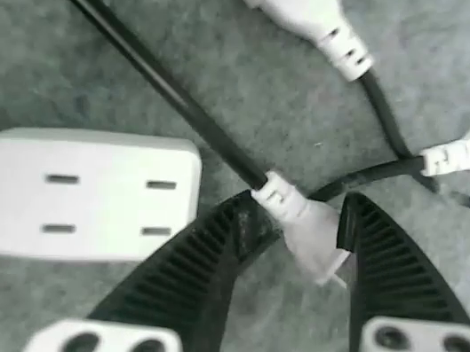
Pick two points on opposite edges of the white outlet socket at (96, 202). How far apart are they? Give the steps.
Physical span ≈ 3.7 cm
Edge pixels: (95, 260), (99, 131)
Span in the image = √((99 - 95)² + (260 - 131)²) = 129 px
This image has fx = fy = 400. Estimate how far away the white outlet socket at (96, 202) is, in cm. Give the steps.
Distance = focal length · physical span / span in the image = 400 · 3.7 / 129 = 11.5 cm
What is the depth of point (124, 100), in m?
0.110
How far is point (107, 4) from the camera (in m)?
0.104
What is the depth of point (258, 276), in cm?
13.4
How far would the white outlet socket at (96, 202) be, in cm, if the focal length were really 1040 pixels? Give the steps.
Distance = focal length · physical span / span in the image = 1040 · 3.7 / 129 = 29.8 cm
